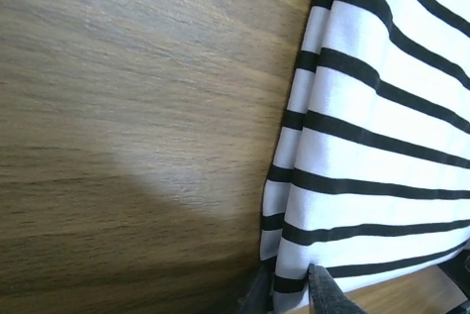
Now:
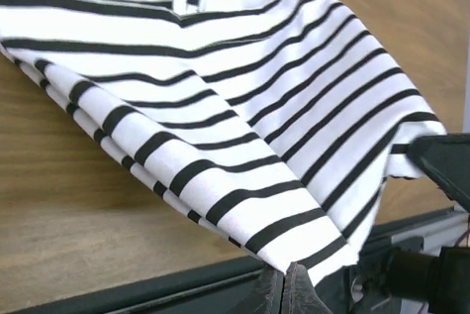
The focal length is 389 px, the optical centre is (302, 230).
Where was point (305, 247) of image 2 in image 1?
out of view
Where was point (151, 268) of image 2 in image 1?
out of view
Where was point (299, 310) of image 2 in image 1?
on the gripper
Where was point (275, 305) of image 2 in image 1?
on the gripper
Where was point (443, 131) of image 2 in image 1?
moved
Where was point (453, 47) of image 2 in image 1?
out of view
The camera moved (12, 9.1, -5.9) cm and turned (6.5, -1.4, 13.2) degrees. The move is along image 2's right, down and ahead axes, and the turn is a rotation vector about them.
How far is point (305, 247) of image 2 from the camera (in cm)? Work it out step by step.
In image 1: out of view, so can't triangulate
Depth: about 17.0 cm
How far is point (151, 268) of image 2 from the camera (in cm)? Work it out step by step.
In image 1: out of view, so can't triangulate
Depth: about 25.6 cm
